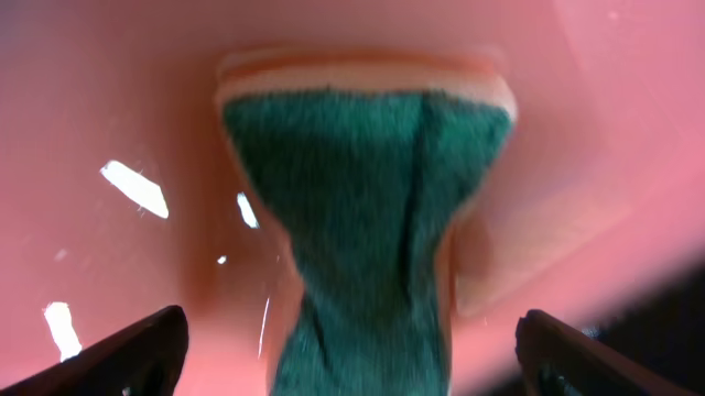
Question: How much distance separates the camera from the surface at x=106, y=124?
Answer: 0.075 metres

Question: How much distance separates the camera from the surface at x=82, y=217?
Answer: 0.083 metres

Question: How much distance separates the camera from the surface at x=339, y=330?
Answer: 0.096 metres

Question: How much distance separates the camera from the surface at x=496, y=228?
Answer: 0.096 metres

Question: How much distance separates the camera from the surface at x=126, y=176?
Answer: 0.080 metres

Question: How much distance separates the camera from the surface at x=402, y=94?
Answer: 0.076 metres

